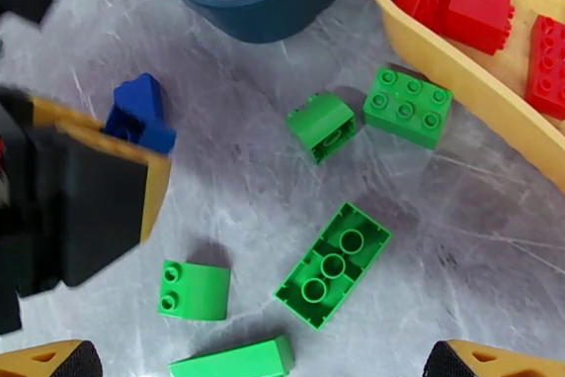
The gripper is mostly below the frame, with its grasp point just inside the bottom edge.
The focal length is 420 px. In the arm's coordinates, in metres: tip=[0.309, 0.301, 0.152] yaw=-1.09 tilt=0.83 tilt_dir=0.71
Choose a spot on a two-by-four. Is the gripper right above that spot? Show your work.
Two-by-four: at (332, 265)
Going straight down, the gripper lands at: (326, 328)
Offset right in the image ≈ 0.005 m
Offset up in the image ≈ 0.036 m
Image right, in the arm's axes = (cos(yaw), sin(yaw)) = (cos(-1.09), sin(-1.09)) = (0.462, -0.887)
Image up, in the arm's axes = (-sin(yaw), cos(yaw)) = (0.887, 0.462)
Move = offset right * image right + offset up * image up = 0.005 * (0.462, -0.887) + 0.036 * (0.887, 0.462) = (0.034, 0.012) m
Goal = tip + move = (0.309, 0.301) + (0.034, 0.012) = (0.343, 0.313) m
Distance to move = sqrt(0.034^2 + 0.012^2) = 0.036 m
Lined up (within 0.02 m)? 0.036 >= 0.02, so no
